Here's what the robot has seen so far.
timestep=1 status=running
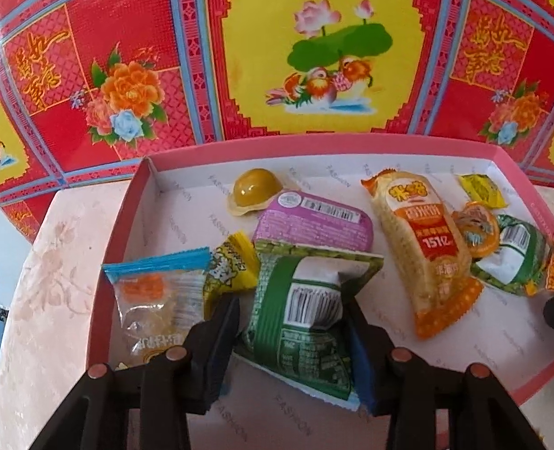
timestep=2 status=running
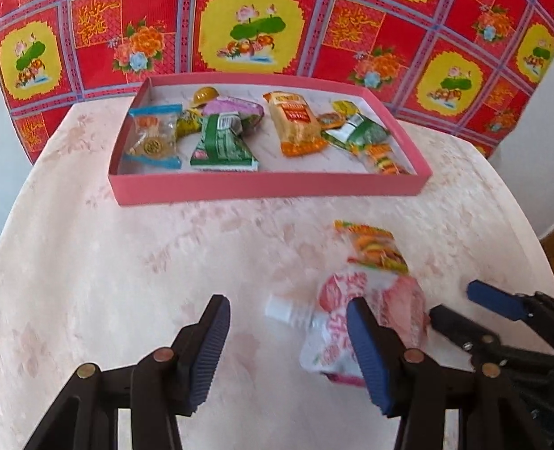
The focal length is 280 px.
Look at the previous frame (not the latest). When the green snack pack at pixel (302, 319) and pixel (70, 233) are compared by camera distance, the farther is pixel (70, 233).
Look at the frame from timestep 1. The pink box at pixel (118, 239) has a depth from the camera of 12.0 centimeters.
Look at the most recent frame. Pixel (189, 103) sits 27.3 centimeters from the camera.
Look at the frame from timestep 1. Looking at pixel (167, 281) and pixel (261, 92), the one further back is pixel (261, 92).
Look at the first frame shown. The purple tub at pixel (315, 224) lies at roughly 13.3 centimeters from the camera.
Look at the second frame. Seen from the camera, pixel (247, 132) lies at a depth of 25.8 centimeters.
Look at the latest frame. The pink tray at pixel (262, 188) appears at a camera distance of 20.2 centimeters.
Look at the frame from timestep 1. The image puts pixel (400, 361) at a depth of 6.9 centimeters.
